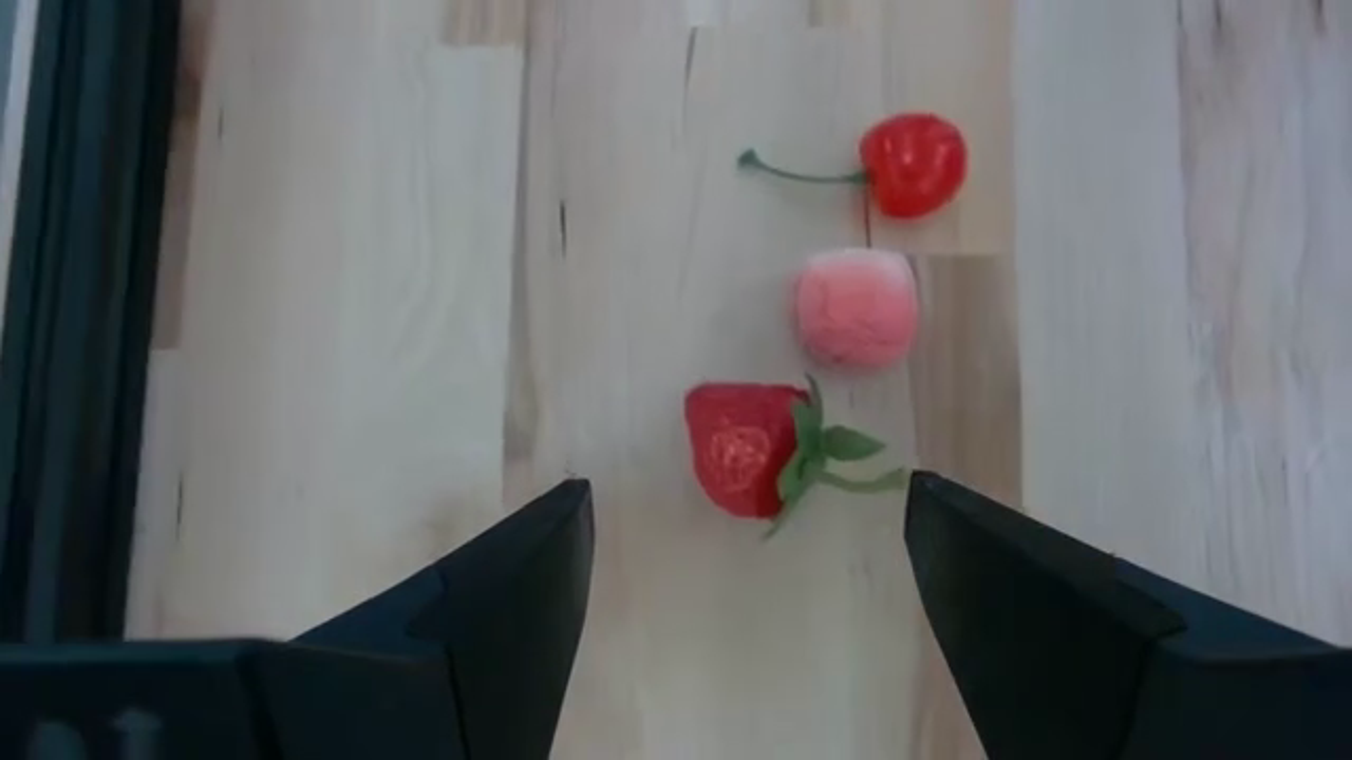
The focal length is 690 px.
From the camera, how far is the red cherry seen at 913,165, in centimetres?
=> 16.1 cm
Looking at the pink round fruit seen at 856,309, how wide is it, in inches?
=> 1.1 in
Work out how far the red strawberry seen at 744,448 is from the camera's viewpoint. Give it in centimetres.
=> 14.5 cm
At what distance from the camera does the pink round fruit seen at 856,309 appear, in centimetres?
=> 15.3 cm
